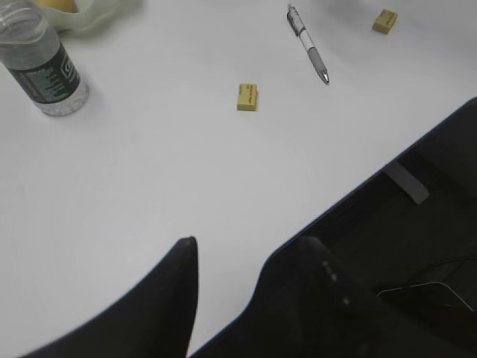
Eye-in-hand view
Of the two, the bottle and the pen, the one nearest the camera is the bottle.
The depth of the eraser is 0.417 m.
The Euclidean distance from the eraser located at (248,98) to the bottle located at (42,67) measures 0.212 m.
